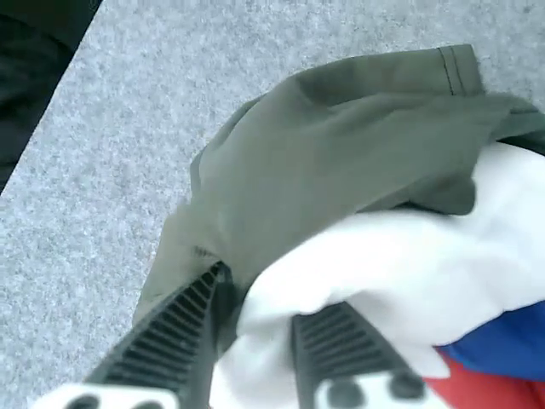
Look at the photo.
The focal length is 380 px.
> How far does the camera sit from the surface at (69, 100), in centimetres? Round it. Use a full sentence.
The estimated depth of the surface at (69, 100) from the camera is 33cm.
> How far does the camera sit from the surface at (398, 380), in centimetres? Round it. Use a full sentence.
The estimated depth of the surface at (398, 380) from the camera is 8cm.
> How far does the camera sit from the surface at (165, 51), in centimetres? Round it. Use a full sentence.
The estimated depth of the surface at (165, 51) from the camera is 32cm.
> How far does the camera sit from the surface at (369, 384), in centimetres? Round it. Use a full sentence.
The estimated depth of the surface at (369, 384) from the camera is 8cm.
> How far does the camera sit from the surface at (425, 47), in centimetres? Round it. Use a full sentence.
The estimated depth of the surface at (425, 47) from the camera is 28cm.
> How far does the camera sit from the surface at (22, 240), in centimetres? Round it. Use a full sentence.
The estimated depth of the surface at (22, 240) from the camera is 32cm.
